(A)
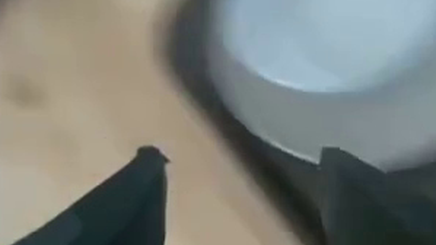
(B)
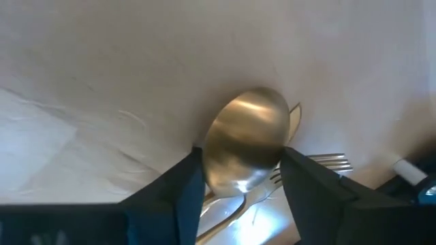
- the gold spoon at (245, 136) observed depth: 0.09 meters
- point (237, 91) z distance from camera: 0.09 meters
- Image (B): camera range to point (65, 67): 0.07 meters
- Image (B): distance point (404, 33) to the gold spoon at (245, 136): 0.09 meters
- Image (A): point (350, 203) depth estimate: 0.09 meters
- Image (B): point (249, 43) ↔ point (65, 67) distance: 0.06 meters
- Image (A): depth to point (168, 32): 0.45 meters
